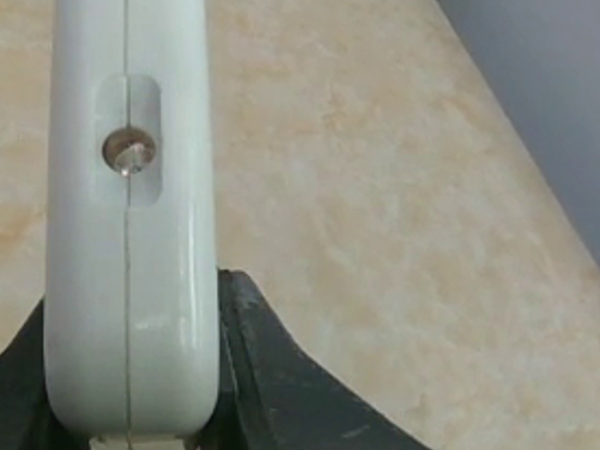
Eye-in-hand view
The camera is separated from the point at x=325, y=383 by 10.9 centimeters.
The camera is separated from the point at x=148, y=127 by 9.0 centimeters.
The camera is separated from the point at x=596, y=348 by 77.8 centimeters.
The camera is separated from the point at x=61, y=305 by 8.6 centimeters.
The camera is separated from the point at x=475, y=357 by 68.0 centimeters.
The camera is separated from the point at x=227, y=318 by 13.2 centimeters.
